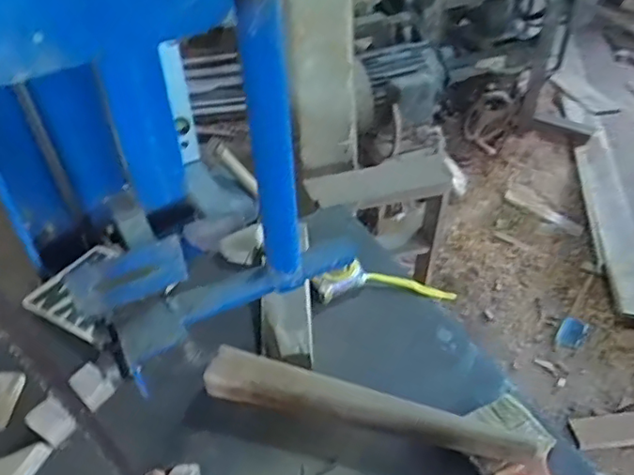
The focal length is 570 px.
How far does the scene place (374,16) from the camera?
1.832 m

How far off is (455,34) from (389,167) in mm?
1075

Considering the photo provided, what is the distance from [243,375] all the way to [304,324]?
0.101 m

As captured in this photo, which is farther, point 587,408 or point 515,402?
point 587,408

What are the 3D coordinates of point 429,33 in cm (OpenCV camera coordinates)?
(34.6, -63.4, 183.9)

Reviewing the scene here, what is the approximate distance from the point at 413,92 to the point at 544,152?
31.11 inches

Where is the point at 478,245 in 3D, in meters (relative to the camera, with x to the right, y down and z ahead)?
(0.527, 0.027, 1.944)

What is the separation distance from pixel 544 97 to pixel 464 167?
1.623 feet

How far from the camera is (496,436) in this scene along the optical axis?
0.606 meters

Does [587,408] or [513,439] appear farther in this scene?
[587,408]

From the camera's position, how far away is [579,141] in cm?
217.5

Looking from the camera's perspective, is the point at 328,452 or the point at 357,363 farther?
the point at 357,363

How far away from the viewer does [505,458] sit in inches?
23.62

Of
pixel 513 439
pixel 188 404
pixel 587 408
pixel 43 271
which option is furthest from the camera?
pixel 587 408

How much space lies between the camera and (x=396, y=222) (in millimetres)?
1775

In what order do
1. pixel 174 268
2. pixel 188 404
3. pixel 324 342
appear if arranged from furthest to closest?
pixel 324 342 > pixel 188 404 > pixel 174 268

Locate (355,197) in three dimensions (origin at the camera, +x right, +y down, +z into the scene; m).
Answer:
(0.092, -0.098, 1.432)

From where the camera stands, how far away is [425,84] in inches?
62.85

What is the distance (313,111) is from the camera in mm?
1399

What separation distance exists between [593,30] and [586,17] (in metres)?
0.191

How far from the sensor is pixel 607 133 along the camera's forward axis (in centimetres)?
213.8

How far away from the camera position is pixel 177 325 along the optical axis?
463 millimetres

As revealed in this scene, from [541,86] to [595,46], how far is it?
1.139 ft
